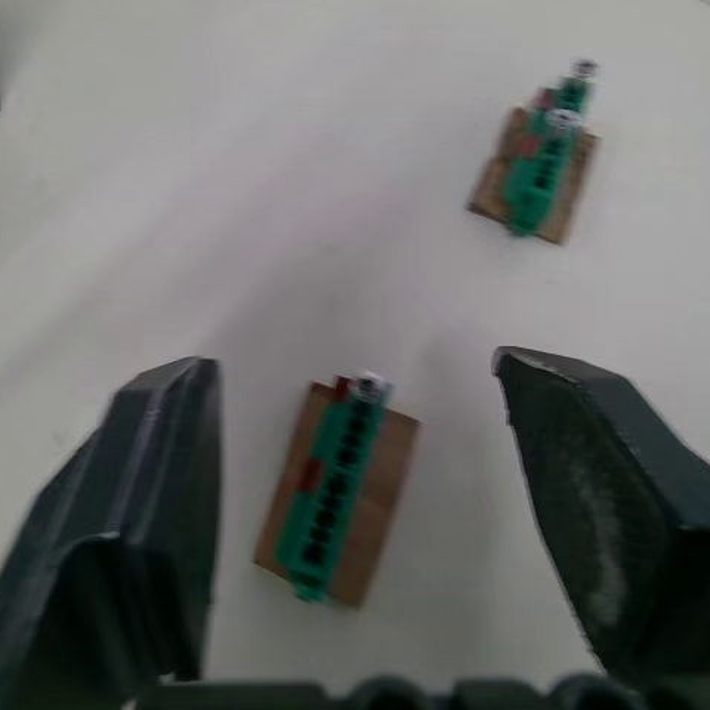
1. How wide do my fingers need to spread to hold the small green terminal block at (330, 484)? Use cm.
Approximately 1.2 cm.
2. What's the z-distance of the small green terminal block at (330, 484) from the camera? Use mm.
That's 118 mm.
